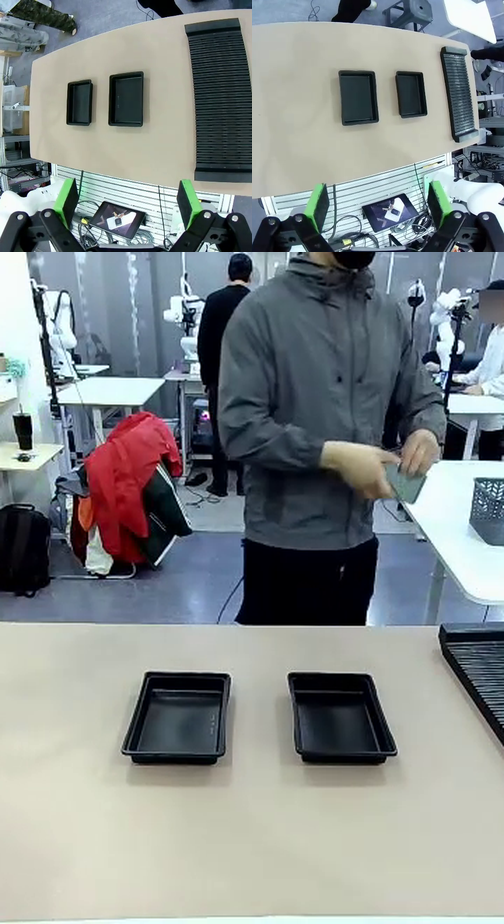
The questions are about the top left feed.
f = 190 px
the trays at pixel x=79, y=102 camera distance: 807 millimeters.
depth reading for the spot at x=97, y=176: 939 millimeters.
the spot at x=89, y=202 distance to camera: 977 millimeters.
